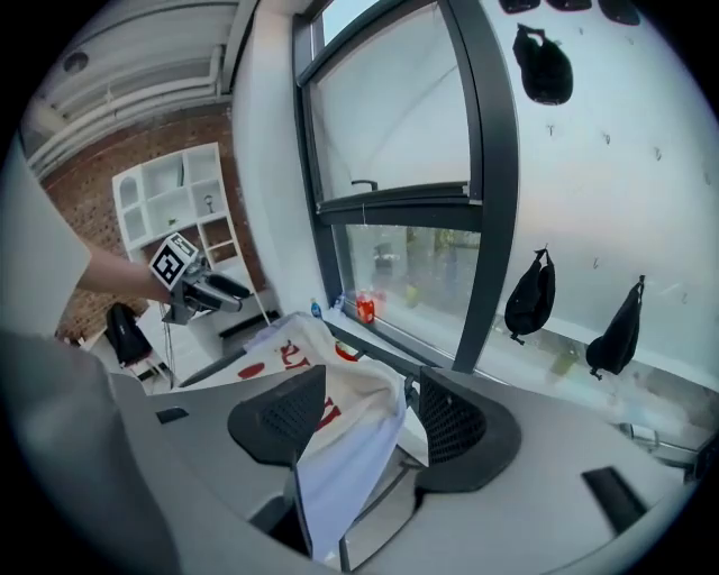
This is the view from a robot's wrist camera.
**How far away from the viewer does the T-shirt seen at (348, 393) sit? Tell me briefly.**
About 214 millimeters from the camera.

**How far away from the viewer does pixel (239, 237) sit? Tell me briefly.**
1500 millimeters from the camera.

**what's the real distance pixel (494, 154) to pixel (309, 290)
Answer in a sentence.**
I'd say 1116 millimeters.

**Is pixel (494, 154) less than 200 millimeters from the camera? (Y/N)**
N

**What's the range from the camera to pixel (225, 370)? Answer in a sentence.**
The depth is 293 millimeters.

